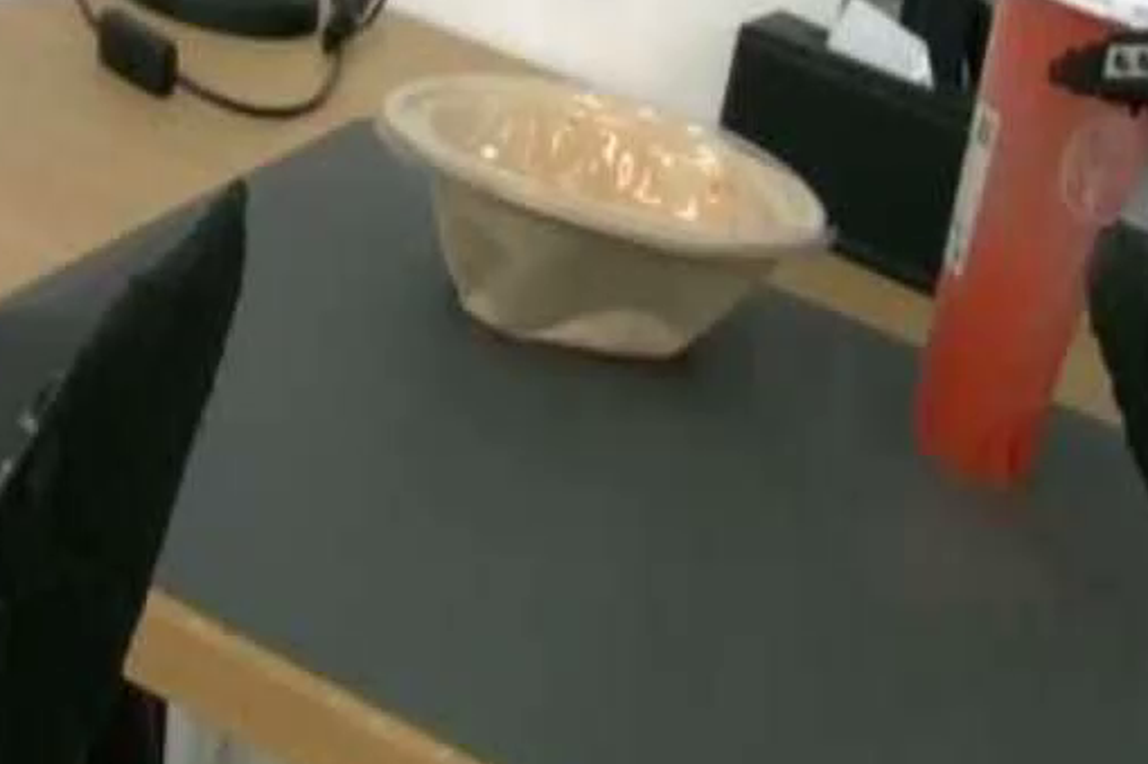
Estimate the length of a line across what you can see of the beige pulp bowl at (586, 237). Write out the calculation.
Real span: about 12.2 cm
Edge pixels: (558, 343), (624, 99)
Span in pixels = sqrt((624 - 558)^2 + (343 - 99)^2) = 253 px
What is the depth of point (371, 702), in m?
0.325
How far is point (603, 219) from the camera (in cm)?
45.3
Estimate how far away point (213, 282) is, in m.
0.119
